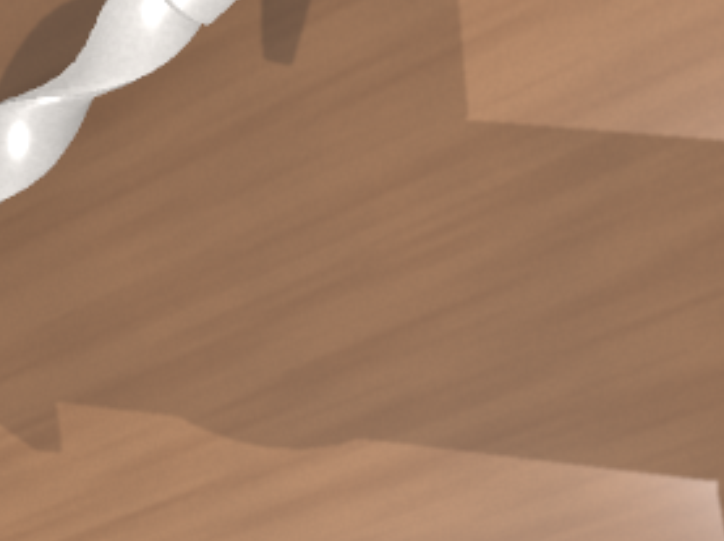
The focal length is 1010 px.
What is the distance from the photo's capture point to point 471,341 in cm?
14.5

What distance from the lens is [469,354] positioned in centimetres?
14.6

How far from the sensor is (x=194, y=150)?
0.498 ft

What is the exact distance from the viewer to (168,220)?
15.6 cm

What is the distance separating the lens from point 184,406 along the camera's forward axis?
0.529 feet

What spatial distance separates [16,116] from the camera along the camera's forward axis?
148mm
